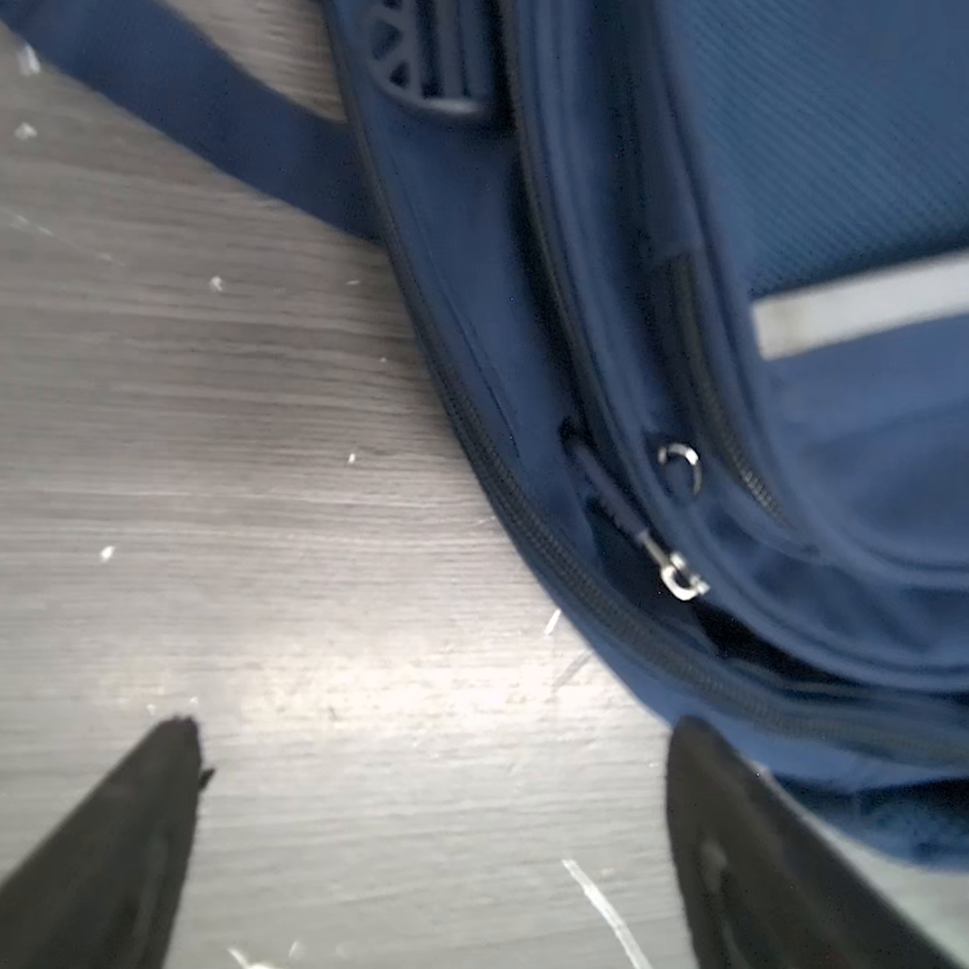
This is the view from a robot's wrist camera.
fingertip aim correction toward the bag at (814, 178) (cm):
right: 7.9, up: 7.3
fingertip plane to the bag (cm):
6.3
